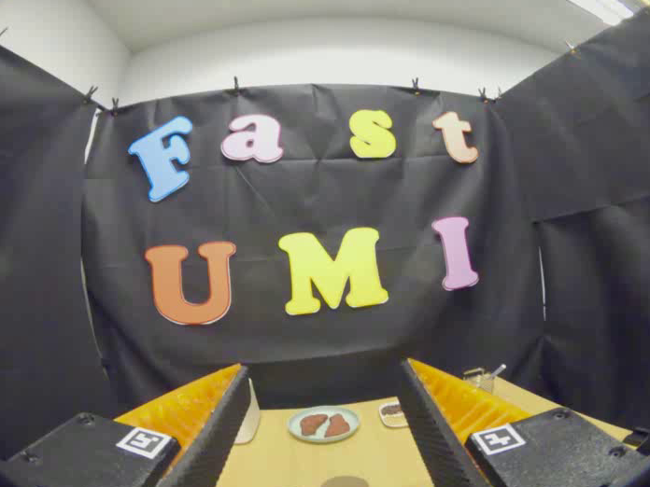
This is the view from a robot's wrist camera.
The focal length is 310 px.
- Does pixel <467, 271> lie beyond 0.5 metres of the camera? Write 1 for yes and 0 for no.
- 1
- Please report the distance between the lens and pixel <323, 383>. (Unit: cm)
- approximately 90.3 centimetres
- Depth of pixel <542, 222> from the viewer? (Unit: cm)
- approximately 104.7 centimetres
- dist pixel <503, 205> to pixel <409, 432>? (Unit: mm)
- approximately 1018 millimetres
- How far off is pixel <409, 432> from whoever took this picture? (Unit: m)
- approximately 0.625 metres
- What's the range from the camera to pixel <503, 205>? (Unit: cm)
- approximately 109.9 centimetres
